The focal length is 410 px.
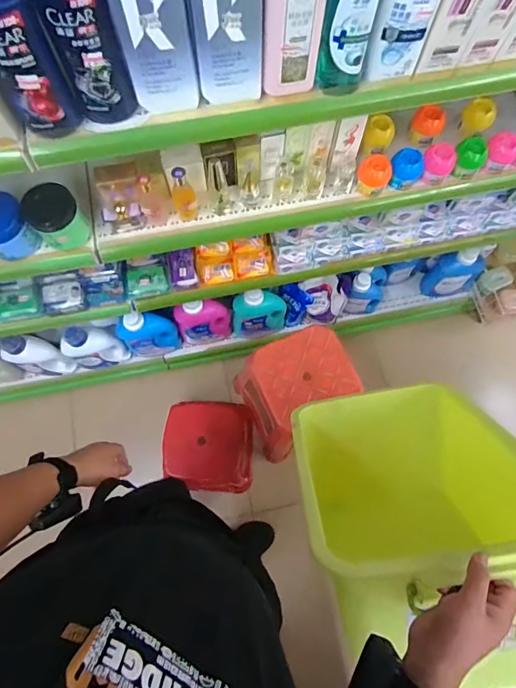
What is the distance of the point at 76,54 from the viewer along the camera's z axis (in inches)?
19.34

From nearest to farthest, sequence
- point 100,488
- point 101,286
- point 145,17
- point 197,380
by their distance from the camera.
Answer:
point 145,17, point 100,488, point 101,286, point 197,380

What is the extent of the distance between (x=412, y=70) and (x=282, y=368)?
781 mm

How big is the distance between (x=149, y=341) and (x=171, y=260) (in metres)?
0.369

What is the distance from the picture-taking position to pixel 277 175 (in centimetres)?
81.1

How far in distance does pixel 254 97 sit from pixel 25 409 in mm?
1583

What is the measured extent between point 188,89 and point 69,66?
150 millimetres

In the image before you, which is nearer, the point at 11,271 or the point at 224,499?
the point at 11,271

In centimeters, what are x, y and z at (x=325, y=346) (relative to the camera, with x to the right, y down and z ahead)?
(20.2, 0.7, 123.3)

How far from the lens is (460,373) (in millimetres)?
2038

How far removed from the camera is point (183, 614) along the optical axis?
0.431 metres

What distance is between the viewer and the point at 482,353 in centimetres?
195.2

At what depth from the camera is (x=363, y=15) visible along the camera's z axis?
0.511m

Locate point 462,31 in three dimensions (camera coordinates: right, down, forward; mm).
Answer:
(278, -425, 559)

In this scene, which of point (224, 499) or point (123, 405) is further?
point (123, 405)

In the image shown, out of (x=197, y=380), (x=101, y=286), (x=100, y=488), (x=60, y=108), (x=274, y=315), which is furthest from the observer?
(x=197, y=380)

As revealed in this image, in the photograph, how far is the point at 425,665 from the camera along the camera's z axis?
42.9 centimetres

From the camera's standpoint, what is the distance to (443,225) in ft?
3.850

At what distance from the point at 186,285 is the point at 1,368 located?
2.654ft

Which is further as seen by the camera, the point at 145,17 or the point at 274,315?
the point at 274,315

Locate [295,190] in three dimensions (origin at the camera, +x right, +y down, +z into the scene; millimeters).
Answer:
(82, -338, 903)

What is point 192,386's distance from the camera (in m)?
1.738

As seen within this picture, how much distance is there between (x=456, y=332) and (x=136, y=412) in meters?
1.553
